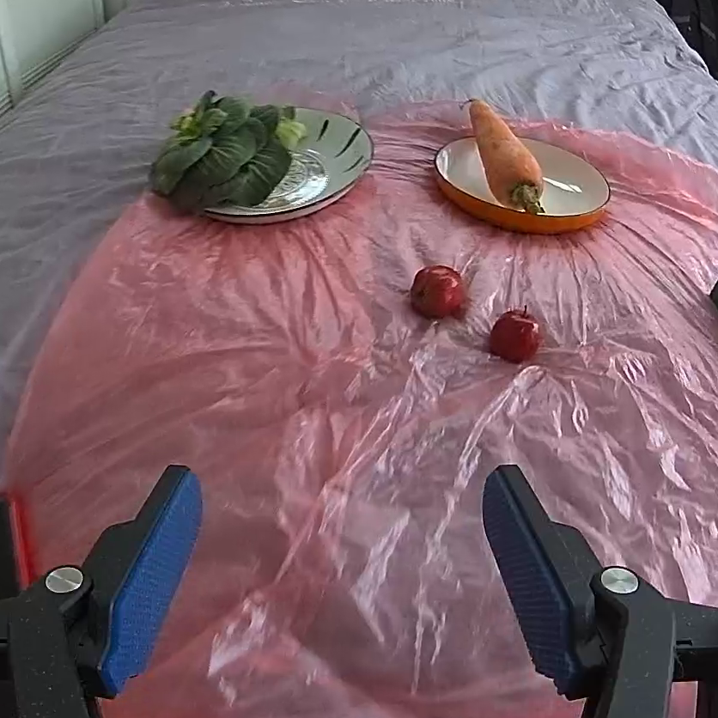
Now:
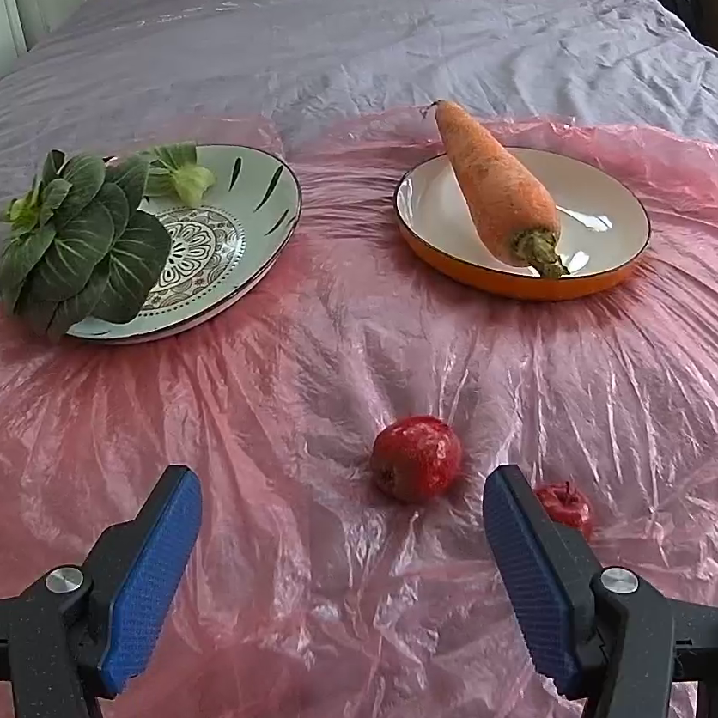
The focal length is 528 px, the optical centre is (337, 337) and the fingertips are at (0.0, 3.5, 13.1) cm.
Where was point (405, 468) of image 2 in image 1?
[431, 289]
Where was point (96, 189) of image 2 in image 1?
[243, 119]
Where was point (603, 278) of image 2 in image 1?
[568, 220]
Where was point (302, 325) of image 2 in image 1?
[371, 221]
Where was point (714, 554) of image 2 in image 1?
[619, 369]
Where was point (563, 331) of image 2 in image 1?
[537, 247]
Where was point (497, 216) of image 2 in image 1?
[501, 173]
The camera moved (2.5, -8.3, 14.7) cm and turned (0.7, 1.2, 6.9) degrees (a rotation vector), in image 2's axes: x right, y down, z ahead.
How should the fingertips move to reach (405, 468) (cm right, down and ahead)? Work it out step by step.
Same point in image 1: (431, 289)
Lens distortion: small
Corrected for the turn = (431, 289) rotated by (-0.7, -1.2, -6.9) degrees = (414, 285)
Disparity in y = 285 - 468 = -183 px
Pixels from centre = 285 - 337 = -52 px
Depth = (focal length · move down - pixels from centre · move ahead) / disparity = (528 · (-8.3) - (-52) · 14.7) / (-183) = (-4382.4 - (-764.4)) / (-183) = -3618 / (-183) = 19.8 cm
Right of the camera = (x - centre x) · depth / focal length = (405 - 337) · 19.8 / 528 = 2.6 cm
Down from the camera = (y - centre y) · depth / focal length = (468 - 337) · 19.8 / 528 = 4.9 cm
From the fingertips = (right, down, depth) - fingertips = (2.6, 4.9, 19.8) - (0.0, 3.5, 13.1) = (2.6, 1.4, 6.7) cm
Is that point where the fingertips would close? no
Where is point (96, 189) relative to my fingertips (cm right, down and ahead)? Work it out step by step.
Same point in image 1: (243, 119)
Lens distortion: too large to triangulate
Depth ≈ 25.9 cm
Right of the camera ≈ -13.1 cm
Down from the camera ≈ -8.1 cm
From the fingertips = (right, down, depth) - fingertips = (-13.1, -8.1, 25.9) - (0.0, 3.5, 13.1) = (-13.1, -11.6, 12.8) cm
Is that point where the fingertips would close? no
